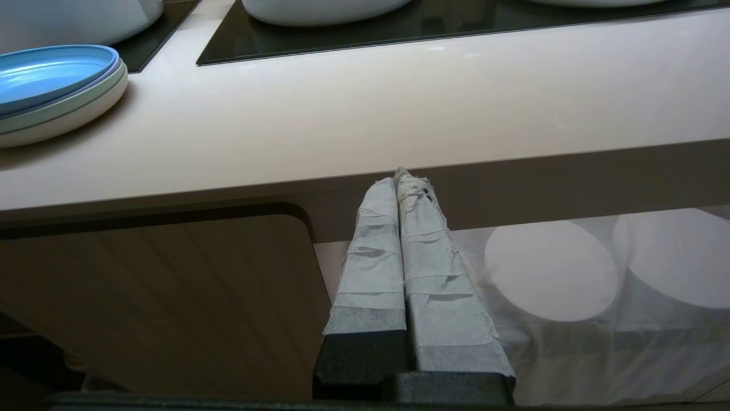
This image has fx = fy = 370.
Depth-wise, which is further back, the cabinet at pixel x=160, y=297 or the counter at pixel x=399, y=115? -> The cabinet
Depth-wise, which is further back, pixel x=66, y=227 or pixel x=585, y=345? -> Pixel x=585, y=345
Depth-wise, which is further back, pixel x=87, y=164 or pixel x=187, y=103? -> Pixel x=187, y=103
